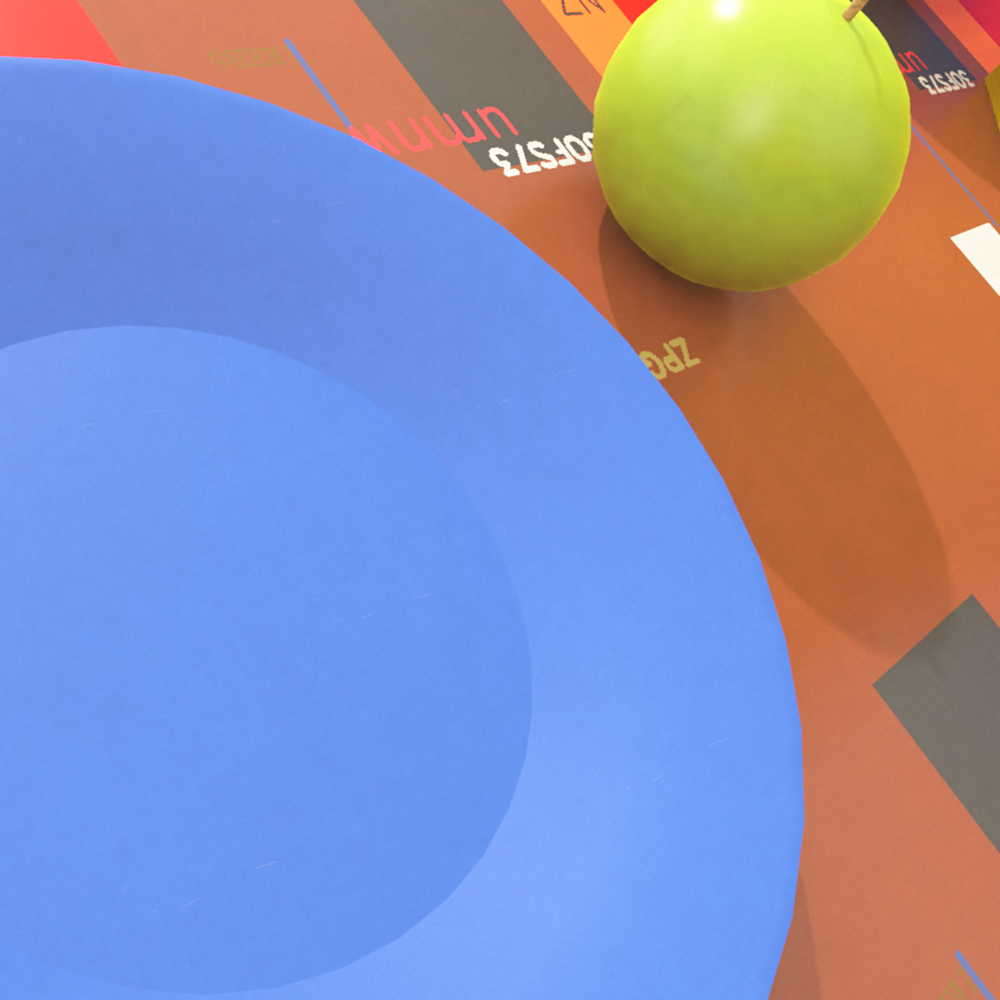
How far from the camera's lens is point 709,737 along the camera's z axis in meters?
0.192

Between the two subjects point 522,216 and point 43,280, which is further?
point 522,216

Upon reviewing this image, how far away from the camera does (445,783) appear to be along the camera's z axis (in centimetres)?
17.9

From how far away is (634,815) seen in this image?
0.183 meters

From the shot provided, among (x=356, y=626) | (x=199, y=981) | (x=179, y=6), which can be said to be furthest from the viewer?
(x=179, y=6)

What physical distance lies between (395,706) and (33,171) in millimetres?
105

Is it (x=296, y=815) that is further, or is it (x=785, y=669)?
(x=785, y=669)

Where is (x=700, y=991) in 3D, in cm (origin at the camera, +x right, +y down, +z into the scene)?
(2.8, 6.9, 16.2)

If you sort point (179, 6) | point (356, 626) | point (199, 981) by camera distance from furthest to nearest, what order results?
point (179, 6), point (356, 626), point (199, 981)

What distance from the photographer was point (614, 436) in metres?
0.219

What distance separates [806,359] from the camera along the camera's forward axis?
11.73 inches

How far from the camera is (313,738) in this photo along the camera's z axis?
17.2 cm

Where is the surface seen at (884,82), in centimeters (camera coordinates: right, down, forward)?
(8.2, -8.9, 24.7)

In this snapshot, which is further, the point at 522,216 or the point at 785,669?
the point at 522,216

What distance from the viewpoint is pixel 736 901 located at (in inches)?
6.82

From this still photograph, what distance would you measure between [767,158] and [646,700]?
0.118 metres

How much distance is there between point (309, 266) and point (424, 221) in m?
0.025

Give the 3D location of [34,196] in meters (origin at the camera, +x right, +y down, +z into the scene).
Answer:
(-0.076, -0.049, 0.188)

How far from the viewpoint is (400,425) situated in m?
0.213

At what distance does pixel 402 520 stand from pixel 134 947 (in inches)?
3.24

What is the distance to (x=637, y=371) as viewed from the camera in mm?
224

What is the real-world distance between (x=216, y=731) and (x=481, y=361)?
89 mm
